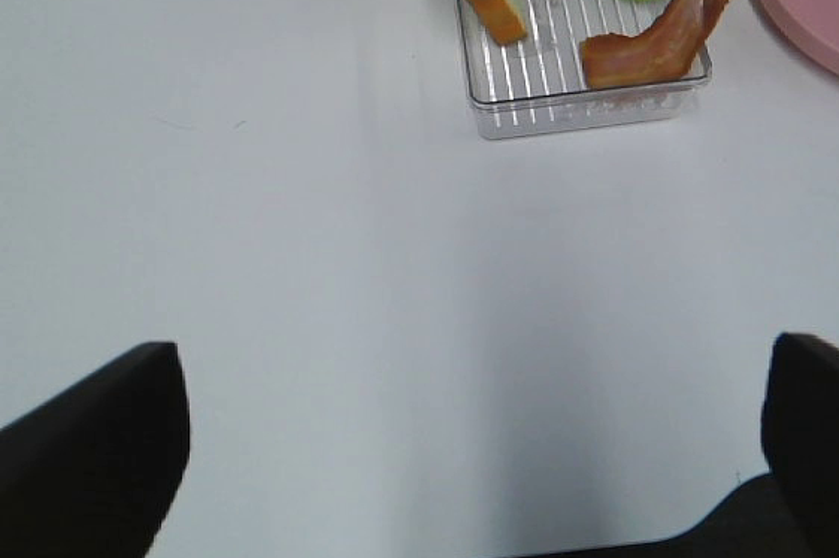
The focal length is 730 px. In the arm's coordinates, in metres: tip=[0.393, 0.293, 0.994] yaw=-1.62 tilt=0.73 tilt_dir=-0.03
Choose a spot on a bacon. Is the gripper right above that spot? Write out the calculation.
Bacon: at (659, 55)
Going straight down, the gripper lands at: (471, 452)
Error right in the image ≈ 0.111 m
Error up in the image ≈ 0.225 m
Image right, in the arm's axes = (cos(yaw), sin(yaw)) = (cos(-1.62), sin(-1.62)) = (-0.049, -0.999)
Image up, in the arm's axes = (-sin(yaw), cos(yaw)) = (0.999, -0.049)
Move = error right × image right + error up × image up = 0.111 × (-0.049, -0.999) + 0.225 × (0.999, -0.049) = (0.219, -0.122) m
Target = tip + move = (0.393, 0.293) + (0.219, -0.122) = (0.612, 0.171) m
Distance to move = √(0.219² + (-0.122)²) = 0.251 m
Lined up (within 0.02 m)? 0.251 ≥ 0.02, so no
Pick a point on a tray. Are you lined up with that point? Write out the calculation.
Tray: at (515, 108)
Going straight down, the gripper lands at: (471, 452)
Error right in the image ≈ 0.023 m
Error up in the image ≈ 0.173 m
Image right, in the arm's axes = (cos(yaw), sin(yaw)) = (cos(-1.62), sin(-1.62)) = (-0.049, -0.999)
Image up, in the arm's axes = (-sin(yaw), cos(yaw)) = (0.999, -0.049)
Move = error right × image right + error up × image up = 0.023 × (-0.049, -0.999) + 0.173 × (0.999, -0.049) = (0.172, -0.031) m
Target = tip + move = (0.393, 0.293) + (0.172, -0.031) = (0.565, 0.262) m
Distance to move = √(0.172² + (-0.031)²) = 0.175 m
Lined up (within 0.02 m)? 0.175 ≥ 0.02, so no
